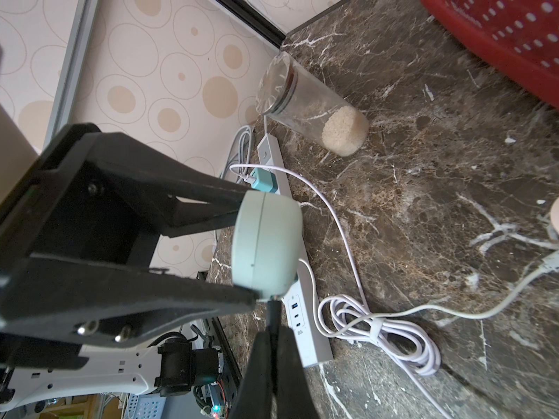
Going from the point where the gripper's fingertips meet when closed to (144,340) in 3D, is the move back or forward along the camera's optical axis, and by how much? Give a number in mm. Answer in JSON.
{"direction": "forward", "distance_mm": 18}

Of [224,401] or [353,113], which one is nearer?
[353,113]

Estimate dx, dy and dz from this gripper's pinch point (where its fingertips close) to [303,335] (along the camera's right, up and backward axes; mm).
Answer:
(34, -107, -219)

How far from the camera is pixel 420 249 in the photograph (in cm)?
25.3

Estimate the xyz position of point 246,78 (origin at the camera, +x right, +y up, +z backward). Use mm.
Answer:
(-102, 370, -703)

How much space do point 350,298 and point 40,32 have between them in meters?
0.748

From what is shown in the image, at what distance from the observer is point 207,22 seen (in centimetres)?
61.6

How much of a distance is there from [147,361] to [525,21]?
1.956 feet

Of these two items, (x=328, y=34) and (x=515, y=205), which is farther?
(x=328, y=34)

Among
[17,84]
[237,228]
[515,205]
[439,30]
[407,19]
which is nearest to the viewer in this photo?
[237,228]

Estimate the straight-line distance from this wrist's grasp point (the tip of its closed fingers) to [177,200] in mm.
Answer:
96

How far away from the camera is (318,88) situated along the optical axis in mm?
286

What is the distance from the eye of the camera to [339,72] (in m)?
0.424

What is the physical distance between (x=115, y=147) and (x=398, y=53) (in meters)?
0.372

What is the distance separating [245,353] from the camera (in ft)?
1.537

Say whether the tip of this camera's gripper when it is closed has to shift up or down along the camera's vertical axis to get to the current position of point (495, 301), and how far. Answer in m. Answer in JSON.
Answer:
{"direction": "down", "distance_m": 0.021}

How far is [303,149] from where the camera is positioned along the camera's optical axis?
1.513 feet

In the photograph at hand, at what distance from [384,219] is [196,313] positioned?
10.06 inches

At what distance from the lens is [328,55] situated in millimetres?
459

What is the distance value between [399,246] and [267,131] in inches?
17.04

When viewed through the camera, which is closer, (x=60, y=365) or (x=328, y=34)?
(x=60, y=365)

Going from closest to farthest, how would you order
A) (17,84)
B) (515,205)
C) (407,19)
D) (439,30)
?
(515,205), (439,30), (407,19), (17,84)

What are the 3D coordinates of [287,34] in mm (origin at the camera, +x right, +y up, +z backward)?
(22, 469, -669)

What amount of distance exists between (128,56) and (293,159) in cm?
47.1

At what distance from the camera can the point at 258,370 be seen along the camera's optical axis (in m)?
0.071

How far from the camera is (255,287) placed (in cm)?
9.1

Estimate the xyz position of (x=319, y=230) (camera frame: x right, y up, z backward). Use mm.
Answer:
(64, -31, -379)
